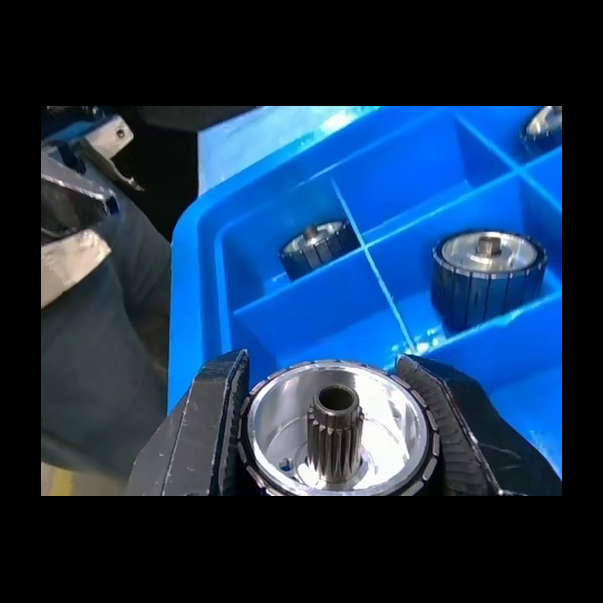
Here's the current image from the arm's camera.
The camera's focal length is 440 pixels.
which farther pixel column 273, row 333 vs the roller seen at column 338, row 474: pixel column 273, row 333
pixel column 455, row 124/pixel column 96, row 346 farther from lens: pixel column 96, row 346
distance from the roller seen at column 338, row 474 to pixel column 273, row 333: 10 centimeters
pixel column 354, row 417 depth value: 7 centimeters
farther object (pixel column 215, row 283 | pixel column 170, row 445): pixel column 215, row 283
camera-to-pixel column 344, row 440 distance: 7 centimeters
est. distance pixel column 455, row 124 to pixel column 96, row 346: 41 centimeters
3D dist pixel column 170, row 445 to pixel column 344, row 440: 3 centimeters
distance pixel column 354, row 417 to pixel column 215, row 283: 11 centimeters
